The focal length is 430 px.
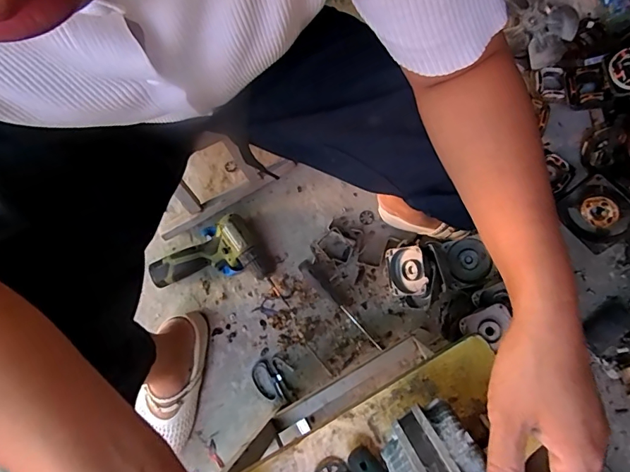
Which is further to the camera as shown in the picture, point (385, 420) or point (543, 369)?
point (385, 420)

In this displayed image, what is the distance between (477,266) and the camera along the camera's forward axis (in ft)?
2.43

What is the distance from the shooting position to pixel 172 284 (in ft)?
2.90

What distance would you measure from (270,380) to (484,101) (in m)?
0.68

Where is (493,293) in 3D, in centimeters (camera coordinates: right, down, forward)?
(29.7, 9.3, 69.6)

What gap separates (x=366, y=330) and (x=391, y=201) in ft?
0.82

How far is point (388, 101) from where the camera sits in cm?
38.5

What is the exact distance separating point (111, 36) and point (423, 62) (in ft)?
0.64

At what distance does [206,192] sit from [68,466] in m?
0.64

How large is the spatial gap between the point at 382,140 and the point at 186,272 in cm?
55.8

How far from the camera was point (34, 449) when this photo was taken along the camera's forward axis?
1.006 ft

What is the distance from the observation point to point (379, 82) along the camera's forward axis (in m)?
0.39

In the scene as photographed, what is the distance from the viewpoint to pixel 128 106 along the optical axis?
1.032ft

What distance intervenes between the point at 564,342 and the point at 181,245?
77.0cm

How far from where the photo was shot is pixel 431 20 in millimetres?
243

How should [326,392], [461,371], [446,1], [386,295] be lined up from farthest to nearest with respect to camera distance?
[386,295]
[326,392]
[461,371]
[446,1]

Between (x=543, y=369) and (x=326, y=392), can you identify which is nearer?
(x=543, y=369)

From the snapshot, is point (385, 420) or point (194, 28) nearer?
point (194, 28)

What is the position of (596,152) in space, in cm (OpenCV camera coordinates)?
(53.7, -15.8, 74.8)

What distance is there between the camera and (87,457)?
0.31m

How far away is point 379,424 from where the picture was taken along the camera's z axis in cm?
39.6

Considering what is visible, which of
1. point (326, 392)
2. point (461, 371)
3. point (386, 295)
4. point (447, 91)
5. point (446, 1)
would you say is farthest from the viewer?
point (386, 295)

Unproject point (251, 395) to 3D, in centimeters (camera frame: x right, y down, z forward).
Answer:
(-10.9, 28.6, 84.6)
